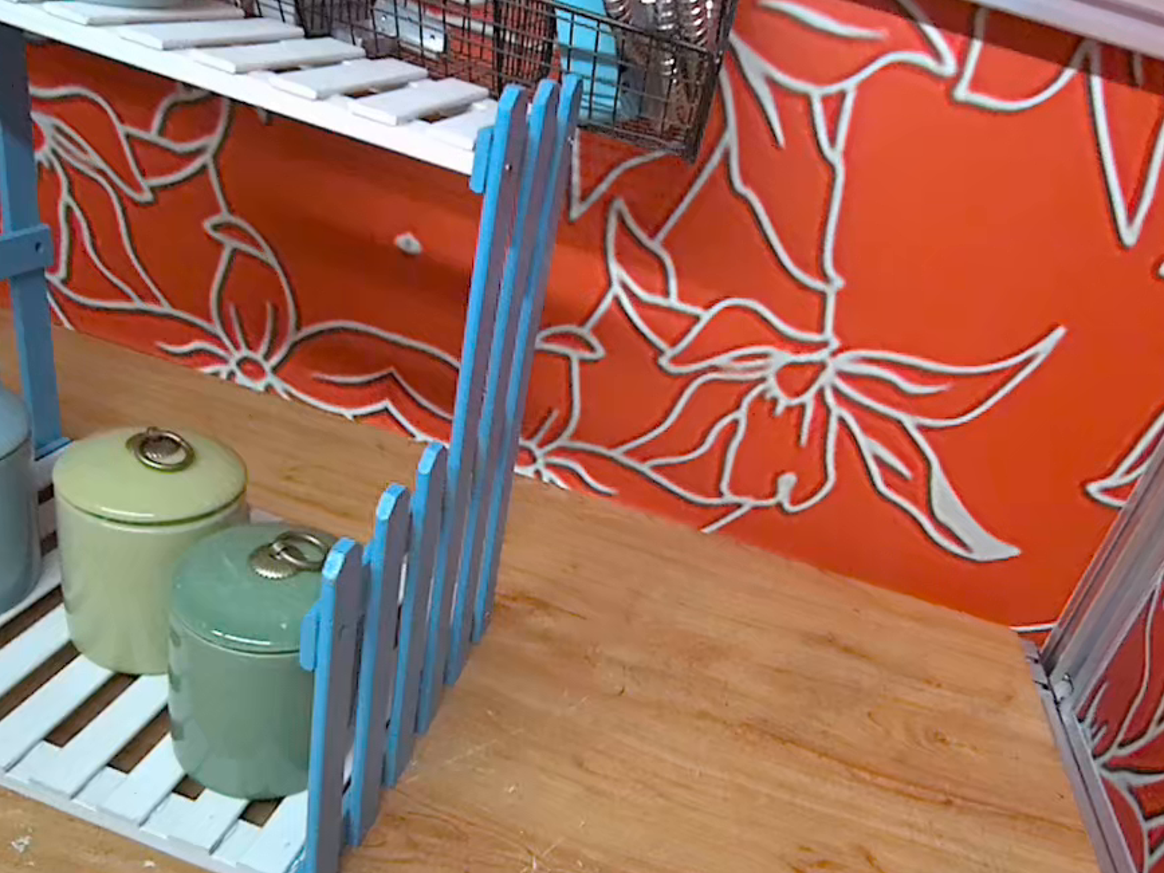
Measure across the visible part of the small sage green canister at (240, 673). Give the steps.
Physical span ≈ 10.8 cm
Endpoints: (230, 796), (254, 526)
Apparent span = √((254 - 230)² + (796 - 526)²) = 271 px
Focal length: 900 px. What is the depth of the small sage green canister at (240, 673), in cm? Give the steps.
Depth = focal length · physical span / apparent span = 900 · 10.8 / 271 = 35.9 cm
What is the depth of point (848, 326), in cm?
64.8
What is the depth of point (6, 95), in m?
0.453
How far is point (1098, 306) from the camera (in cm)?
61.3
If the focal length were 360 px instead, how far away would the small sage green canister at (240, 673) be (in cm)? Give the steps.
Depth = focal length · physical span / apparent span = 360 · 10.8 / 271 = 14.3 cm
